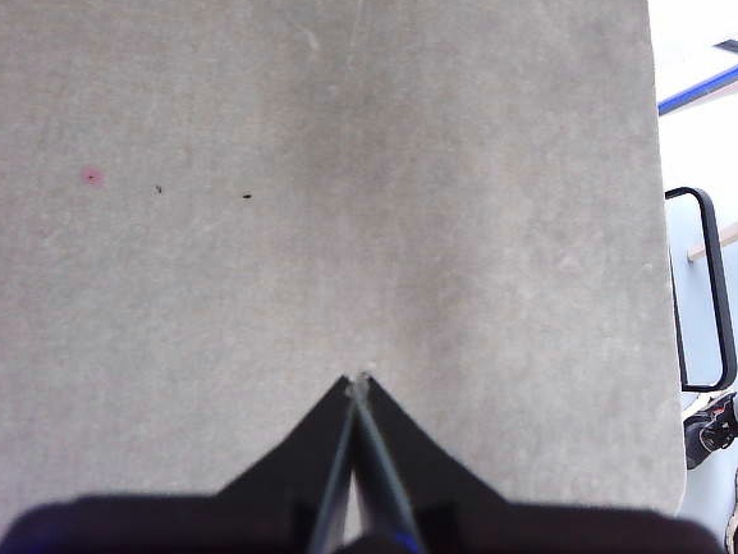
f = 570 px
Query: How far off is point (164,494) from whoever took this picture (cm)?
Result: 32.4 cm.
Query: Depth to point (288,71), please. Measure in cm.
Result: 39.0 cm.
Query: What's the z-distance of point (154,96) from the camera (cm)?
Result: 35.0 cm.
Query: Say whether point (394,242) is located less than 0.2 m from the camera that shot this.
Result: Nope.
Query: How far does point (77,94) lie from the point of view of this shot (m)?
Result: 0.332 m.
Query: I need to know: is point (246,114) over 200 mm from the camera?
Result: Yep.
